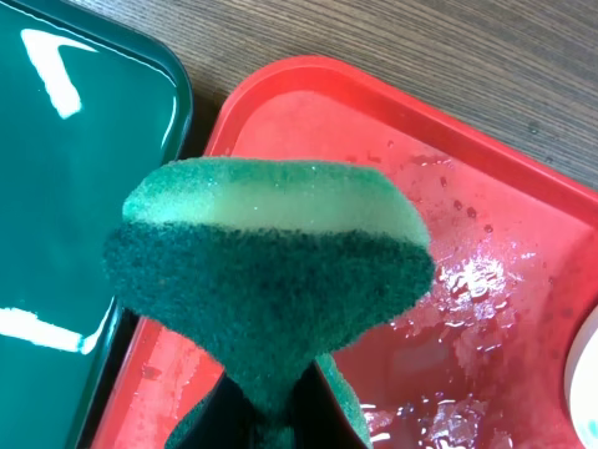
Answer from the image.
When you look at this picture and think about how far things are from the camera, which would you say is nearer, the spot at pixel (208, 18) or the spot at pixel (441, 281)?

the spot at pixel (208, 18)

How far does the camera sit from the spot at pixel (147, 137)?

about 0.195m

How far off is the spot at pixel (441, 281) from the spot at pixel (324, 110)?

about 0.125m

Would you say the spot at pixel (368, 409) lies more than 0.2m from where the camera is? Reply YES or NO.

YES

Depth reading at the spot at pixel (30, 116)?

about 0.183m

